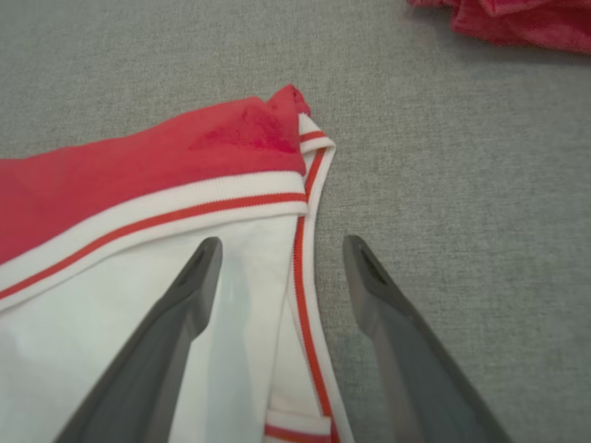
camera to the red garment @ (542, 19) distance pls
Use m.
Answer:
~0.12 meters
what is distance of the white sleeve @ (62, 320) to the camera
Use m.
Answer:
~0.11 meters
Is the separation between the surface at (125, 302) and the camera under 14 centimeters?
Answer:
yes
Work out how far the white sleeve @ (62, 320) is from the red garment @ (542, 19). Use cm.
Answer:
~22 centimeters
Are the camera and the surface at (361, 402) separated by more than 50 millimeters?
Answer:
yes
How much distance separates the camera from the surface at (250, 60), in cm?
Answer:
~16 centimeters
